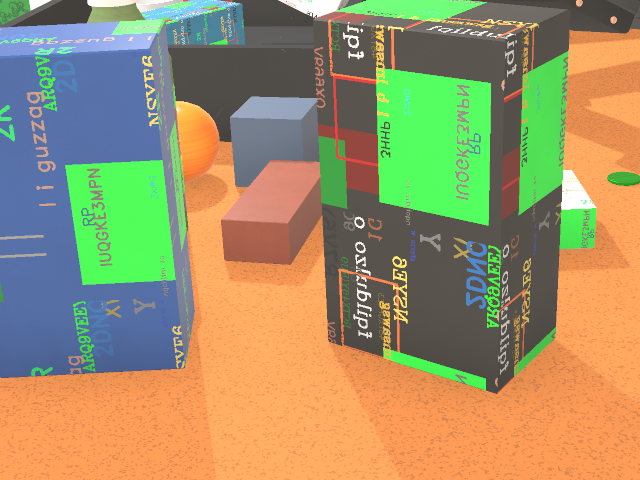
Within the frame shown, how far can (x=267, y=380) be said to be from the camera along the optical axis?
529mm

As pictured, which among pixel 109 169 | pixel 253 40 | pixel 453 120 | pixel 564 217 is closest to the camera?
pixel 453 120

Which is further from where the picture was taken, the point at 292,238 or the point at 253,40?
the point at 253,40

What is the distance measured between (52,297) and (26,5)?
2.932 meters

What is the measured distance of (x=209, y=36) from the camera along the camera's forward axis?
0.951 m

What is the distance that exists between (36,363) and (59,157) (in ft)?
0.356

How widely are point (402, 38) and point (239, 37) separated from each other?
0.529m

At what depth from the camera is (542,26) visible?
18.37 inches

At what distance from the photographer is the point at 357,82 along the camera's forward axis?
1.613 ft

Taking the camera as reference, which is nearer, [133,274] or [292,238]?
[133,274]

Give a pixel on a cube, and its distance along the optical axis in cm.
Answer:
[272, 134], 75.0 cm

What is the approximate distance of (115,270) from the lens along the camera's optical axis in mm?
520

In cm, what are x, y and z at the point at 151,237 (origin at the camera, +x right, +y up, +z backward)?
(-7.9, 0.1, -51.4)

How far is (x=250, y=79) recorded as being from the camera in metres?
0.841

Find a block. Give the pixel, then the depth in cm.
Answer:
[274, 214], 65.1 cm

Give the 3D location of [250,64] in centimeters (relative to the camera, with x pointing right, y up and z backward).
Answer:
(-5.3, 13.4, -83.6)

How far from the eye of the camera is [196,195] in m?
0.761

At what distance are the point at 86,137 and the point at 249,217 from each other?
0.171 m

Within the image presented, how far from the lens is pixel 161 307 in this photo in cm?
52.8
